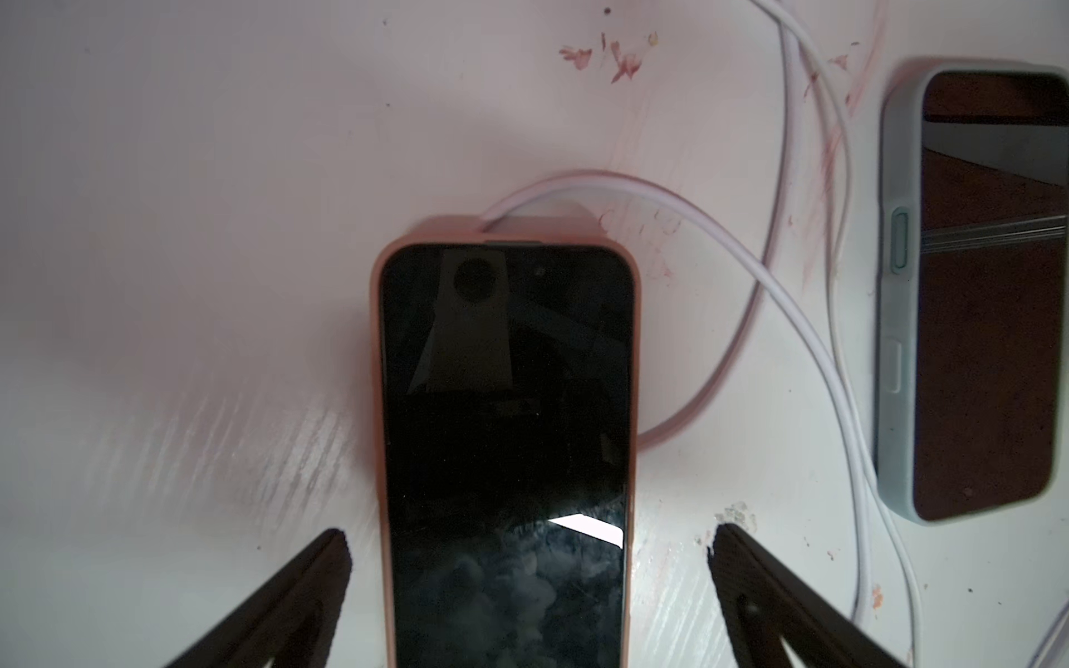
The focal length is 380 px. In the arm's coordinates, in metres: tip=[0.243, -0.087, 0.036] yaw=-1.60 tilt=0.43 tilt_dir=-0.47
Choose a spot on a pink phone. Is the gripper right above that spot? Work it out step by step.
Pink phone: at (502, 432)
Where the gripper would land: (519, 506)
Error right in the picture ≈ -0.006 m
Error up in the picture ≈ 0.022 m
Picture right, in the arm's axes = (cos(yaw), sin(yaw)) = (cos(-1.60), sin(-1.60)) = (-0.029, -1.000)
Picture up, in the arm's axes = (-sin(yaw), cos(yaw)) = (1.000, -0.029)
Move = error right · picture right + error up · picture up = -0.006 · (-0.029, -1.000) + 0.022 · (1.000, -0.029) = (0.022, 0.005) m
Goal = tip + move = (0.243, -0.087) + (0.022, 0.005) = (0.265, -0.082) m
Distance to move = √(0.022² + 0.005²) = 0.023 m
Lined up (within 0.02 m)? 0.023 ≥ 0.02, so no
